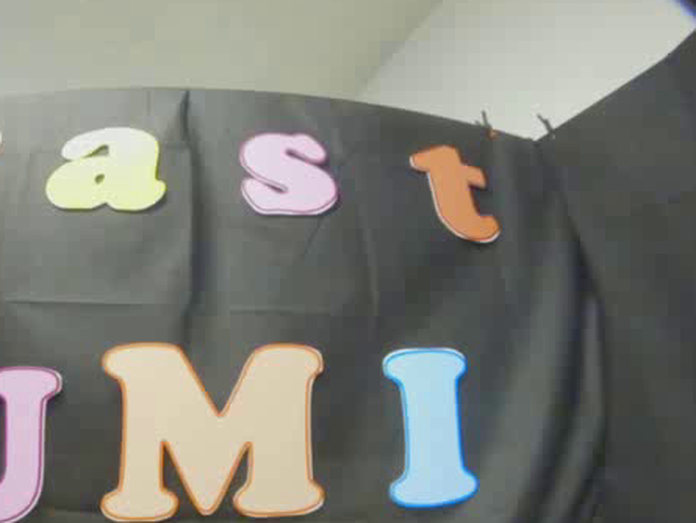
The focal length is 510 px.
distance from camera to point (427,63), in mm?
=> 1679
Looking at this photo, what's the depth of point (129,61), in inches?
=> 64.0
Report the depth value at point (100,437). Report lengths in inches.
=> 24.9
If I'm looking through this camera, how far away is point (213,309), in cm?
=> 79.7
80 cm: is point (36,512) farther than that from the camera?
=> No
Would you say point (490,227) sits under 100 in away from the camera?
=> Yes
